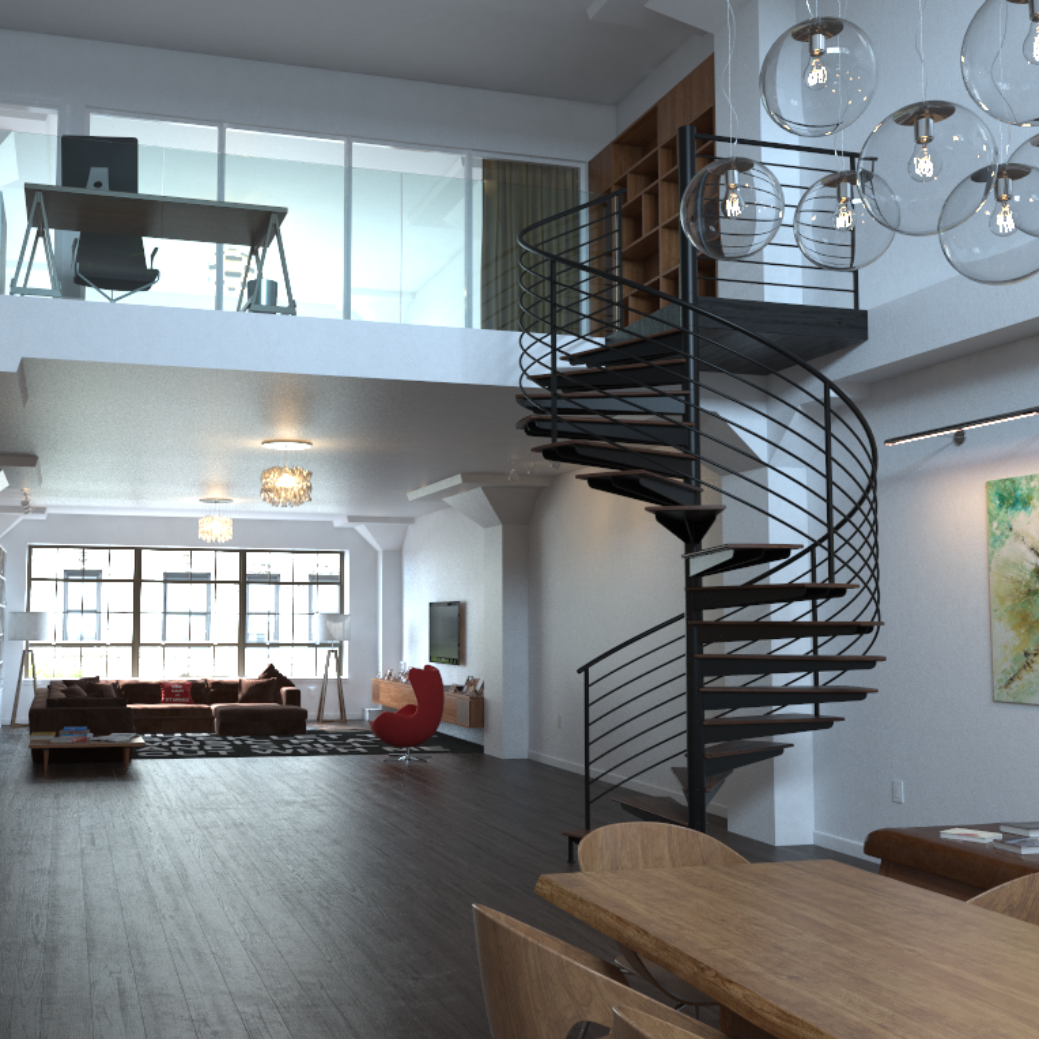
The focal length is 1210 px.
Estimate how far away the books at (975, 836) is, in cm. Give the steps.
Edge pixels: (940, 831), (1001, 838)
Real size ~ 29.4 cm
Apparent size = sqrt((1001 - 940)**2 + (838 - 831)**2) = 61 px
Depth = focal length * real size / apparent size = 1210 * 29.4 / 61 = 583.2 cm
